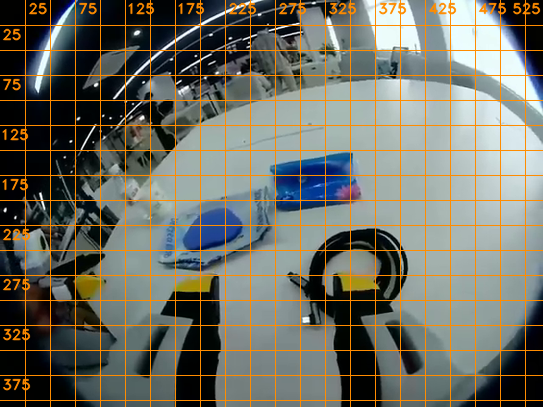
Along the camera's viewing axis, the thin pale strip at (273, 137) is 0.47 meters out.
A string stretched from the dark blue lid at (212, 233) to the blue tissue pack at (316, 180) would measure 0.18 meters.
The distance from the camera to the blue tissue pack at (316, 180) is 0.26 meters.
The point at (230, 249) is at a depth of 0.24 meters.
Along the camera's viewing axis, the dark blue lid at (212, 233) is 0.27 meters out.
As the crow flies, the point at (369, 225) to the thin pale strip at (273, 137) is 0.36 meters.
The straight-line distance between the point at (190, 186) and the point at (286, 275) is 0.35 meters.
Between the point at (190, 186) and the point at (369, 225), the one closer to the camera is the point at (369, 225).
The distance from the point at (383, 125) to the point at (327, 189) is 0.28 meters.
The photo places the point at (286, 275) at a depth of 0.20 meters.
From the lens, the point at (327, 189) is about 0.25 meters away.
